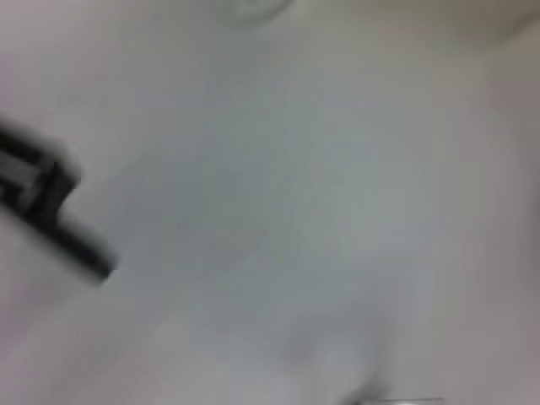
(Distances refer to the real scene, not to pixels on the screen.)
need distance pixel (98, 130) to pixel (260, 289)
Approximately 0.120 m.
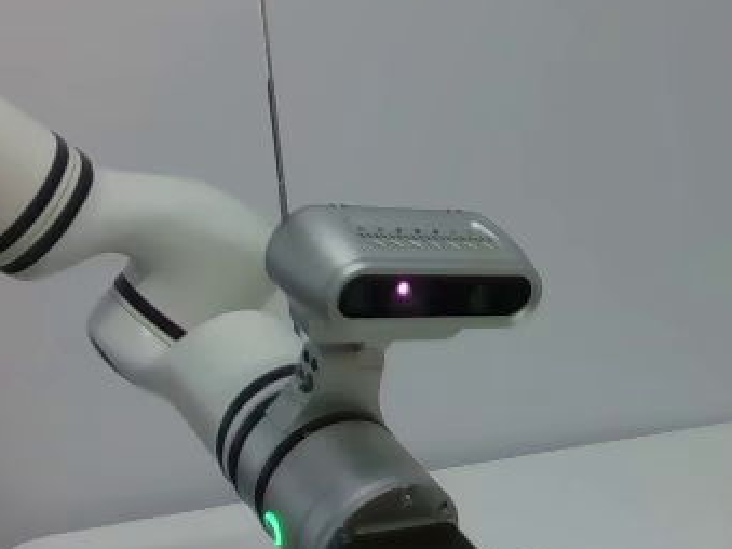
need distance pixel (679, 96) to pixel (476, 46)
Approximately 0.158 m.
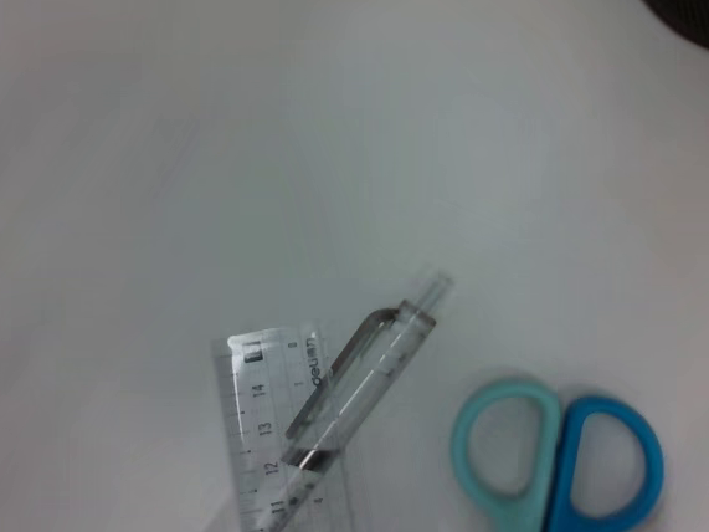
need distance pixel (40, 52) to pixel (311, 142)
Approximately 0.086 m.
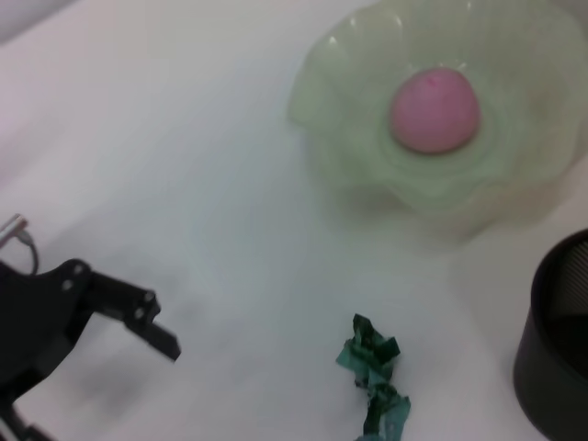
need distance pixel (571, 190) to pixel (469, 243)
Approximately 0.080 m.
